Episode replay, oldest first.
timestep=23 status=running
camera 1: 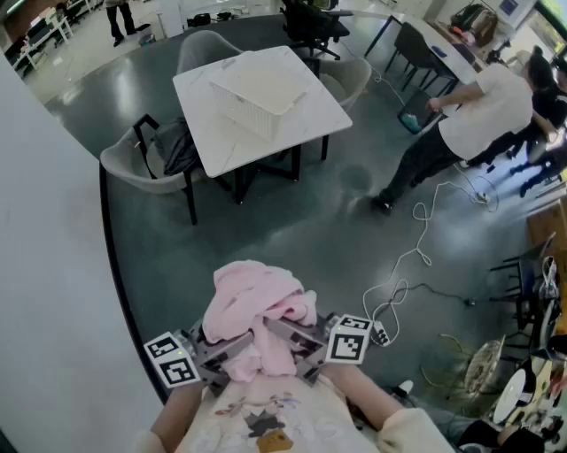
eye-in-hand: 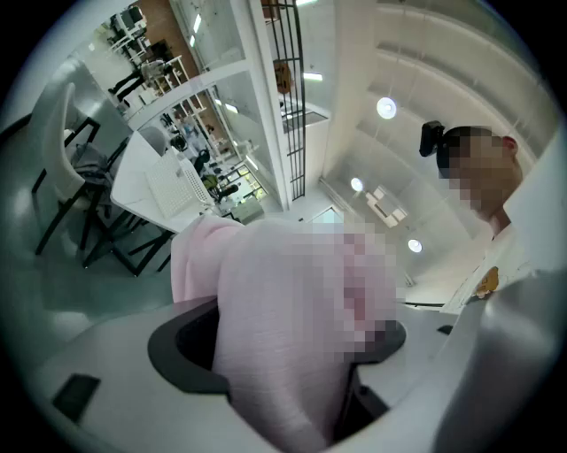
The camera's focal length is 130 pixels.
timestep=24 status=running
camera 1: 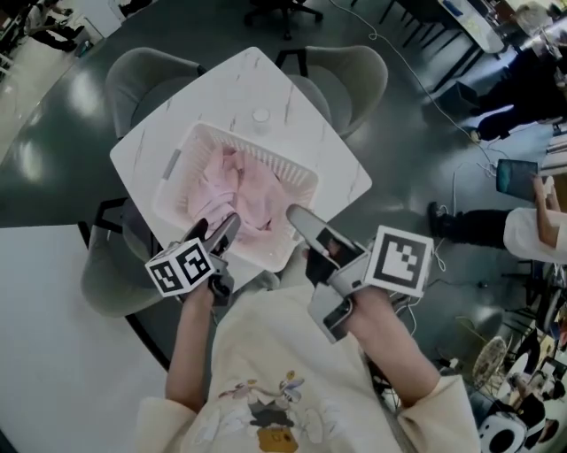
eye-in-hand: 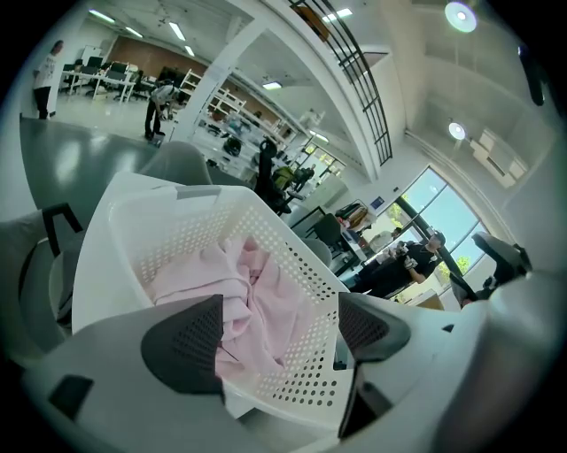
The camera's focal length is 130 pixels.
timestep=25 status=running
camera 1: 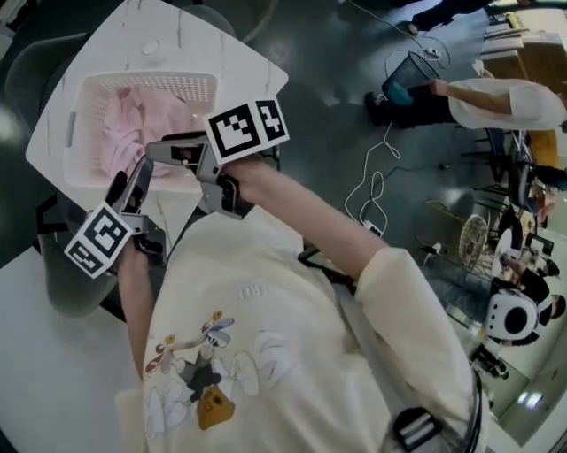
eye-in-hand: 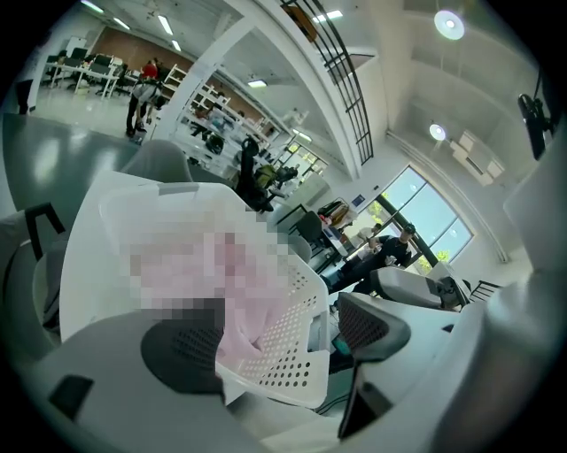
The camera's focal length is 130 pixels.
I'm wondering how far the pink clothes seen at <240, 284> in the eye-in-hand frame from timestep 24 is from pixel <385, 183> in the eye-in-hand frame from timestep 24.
5.89 m
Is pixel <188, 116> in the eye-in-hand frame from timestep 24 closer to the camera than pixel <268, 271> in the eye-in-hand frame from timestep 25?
no
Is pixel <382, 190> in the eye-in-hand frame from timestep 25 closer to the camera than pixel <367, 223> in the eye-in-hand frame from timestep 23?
yes
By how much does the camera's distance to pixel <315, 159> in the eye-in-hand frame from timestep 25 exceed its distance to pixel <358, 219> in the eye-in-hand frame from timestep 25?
1.29 m
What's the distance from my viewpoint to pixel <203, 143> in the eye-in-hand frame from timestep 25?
2.16 m
